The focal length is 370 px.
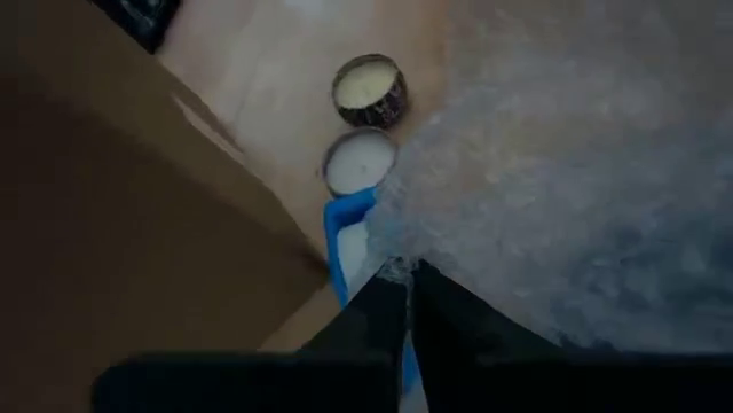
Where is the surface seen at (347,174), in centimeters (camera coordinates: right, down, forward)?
(-1.6, -2.6, 27.7)

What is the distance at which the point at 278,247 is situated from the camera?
0.220m

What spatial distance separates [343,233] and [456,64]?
19.7 centimetres

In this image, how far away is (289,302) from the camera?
262 millimetres

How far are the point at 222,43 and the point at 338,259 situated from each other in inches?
15.59

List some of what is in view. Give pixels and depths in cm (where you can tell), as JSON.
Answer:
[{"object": "bubble wrap", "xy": [550, 196]}, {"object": "white candle", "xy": [356, 161], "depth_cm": 28.0}, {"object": "dark tin", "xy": [370, 88], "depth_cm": 30.2}, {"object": "box wall", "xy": [138, 218]}]

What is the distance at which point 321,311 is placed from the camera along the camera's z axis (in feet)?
0.884

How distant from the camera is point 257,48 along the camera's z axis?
0.441 metres

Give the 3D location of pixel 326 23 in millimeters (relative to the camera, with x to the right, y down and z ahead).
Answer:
(-48, -209, 414)

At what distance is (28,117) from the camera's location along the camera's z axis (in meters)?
0.107

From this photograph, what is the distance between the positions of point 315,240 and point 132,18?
0.501 metres

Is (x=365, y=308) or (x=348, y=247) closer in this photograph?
(x=365, y=308)

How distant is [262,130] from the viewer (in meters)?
0.375

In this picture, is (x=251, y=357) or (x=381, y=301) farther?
(x=381, y=301)

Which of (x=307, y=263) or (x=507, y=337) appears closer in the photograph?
(x=507, y=337)

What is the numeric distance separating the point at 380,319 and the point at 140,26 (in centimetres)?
65.4

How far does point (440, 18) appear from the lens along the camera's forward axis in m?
0.354

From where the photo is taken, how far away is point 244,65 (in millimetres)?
435
